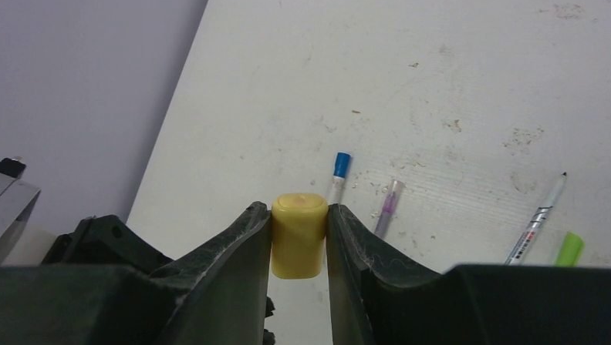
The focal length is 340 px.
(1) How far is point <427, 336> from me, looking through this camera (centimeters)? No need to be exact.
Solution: around 4 centimeters
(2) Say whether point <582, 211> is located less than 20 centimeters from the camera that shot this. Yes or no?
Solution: no
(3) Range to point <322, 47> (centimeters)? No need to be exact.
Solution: around 49 centimeters
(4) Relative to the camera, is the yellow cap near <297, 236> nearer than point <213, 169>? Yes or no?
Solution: yes
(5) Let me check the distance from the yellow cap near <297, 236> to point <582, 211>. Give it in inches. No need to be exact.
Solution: around 12 inches
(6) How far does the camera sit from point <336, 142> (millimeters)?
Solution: around 449 millimeters
